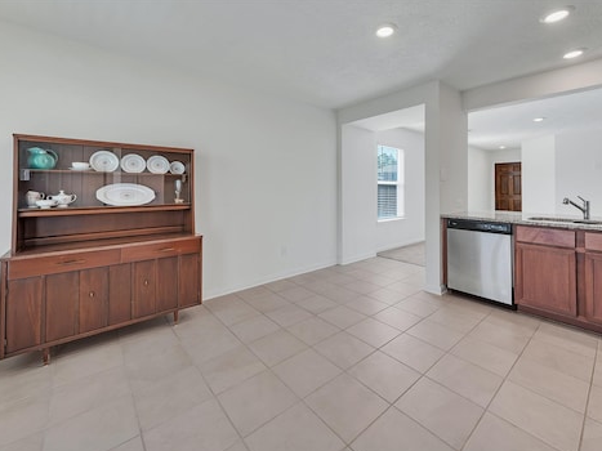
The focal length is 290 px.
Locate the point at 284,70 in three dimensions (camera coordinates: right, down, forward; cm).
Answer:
(-17, -169, 314)

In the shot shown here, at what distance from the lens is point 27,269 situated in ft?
6.89

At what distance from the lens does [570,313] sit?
2.46 meters

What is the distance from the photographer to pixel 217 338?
2526mm

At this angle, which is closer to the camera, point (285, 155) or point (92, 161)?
point (92, 161)

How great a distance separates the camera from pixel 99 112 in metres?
2.76

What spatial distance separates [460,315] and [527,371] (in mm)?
945

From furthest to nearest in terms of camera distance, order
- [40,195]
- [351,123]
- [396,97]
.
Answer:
[351,123] → [396,97] → [40,195]

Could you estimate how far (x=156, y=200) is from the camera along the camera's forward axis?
9.93ft

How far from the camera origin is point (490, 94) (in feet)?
11.1

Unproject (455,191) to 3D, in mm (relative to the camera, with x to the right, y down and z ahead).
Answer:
(2031, -442, 3625)

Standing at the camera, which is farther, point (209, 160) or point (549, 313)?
point (209, 160)

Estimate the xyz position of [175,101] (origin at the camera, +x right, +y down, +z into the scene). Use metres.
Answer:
(-1.32, -1.33, 3.17)

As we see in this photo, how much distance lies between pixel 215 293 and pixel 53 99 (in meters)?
2.37

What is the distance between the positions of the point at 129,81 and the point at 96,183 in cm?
106

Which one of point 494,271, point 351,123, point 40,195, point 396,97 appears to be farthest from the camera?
point 351,123

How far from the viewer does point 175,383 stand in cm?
195

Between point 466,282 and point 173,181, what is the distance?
3.47 metres

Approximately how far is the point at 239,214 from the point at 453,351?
107 inches

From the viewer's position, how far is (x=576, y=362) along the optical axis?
77.0 inches

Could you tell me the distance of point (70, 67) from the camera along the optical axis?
263 cm

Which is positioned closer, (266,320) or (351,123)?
(266,320)

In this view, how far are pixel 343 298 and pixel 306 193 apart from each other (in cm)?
174
